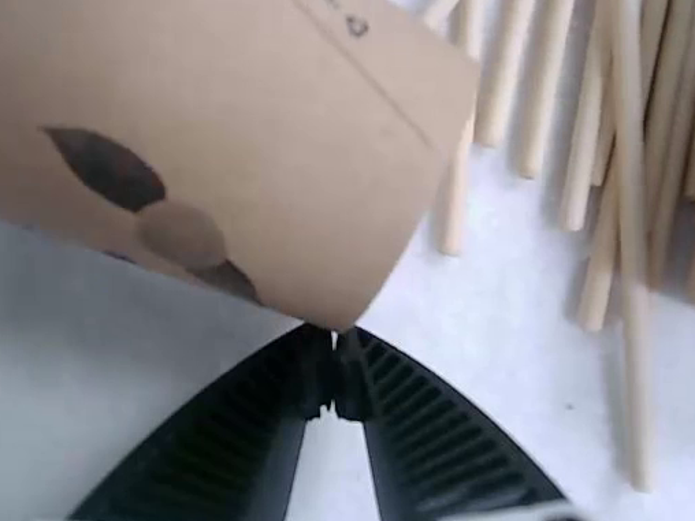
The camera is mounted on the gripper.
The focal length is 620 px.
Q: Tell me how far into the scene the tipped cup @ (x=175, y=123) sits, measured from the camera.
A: 0.082 m
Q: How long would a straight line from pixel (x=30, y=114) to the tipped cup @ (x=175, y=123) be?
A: 0.018 m
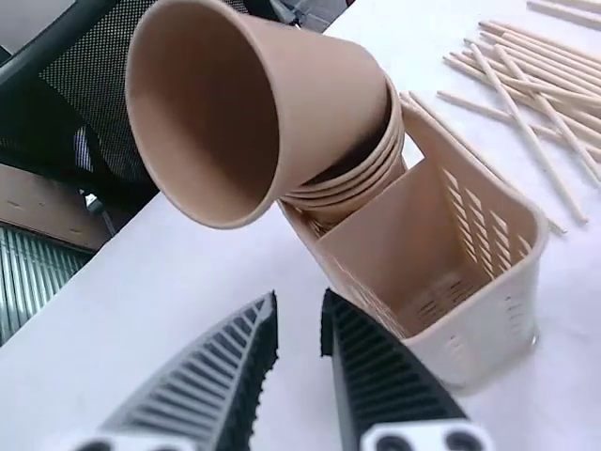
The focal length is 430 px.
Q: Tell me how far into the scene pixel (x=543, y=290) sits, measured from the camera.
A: 0.270 m
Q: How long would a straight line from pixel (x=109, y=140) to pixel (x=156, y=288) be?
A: 0.361 m
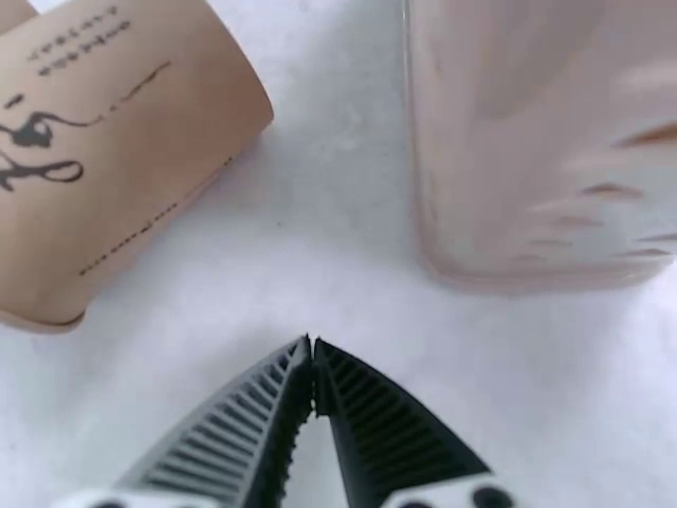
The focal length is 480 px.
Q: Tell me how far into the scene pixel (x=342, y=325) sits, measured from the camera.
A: 0.180 m
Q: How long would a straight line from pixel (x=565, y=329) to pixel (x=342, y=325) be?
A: 0.078 m
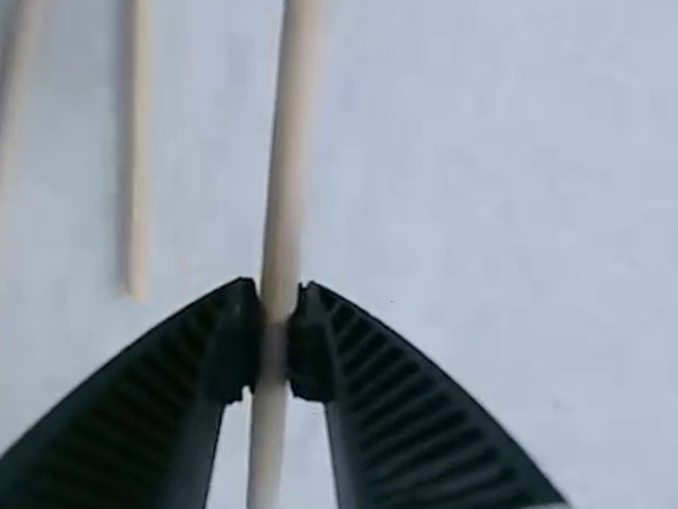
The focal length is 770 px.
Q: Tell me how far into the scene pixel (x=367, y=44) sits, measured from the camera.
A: 0.227 m
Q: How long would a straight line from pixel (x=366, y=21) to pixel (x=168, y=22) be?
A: 0.058 m
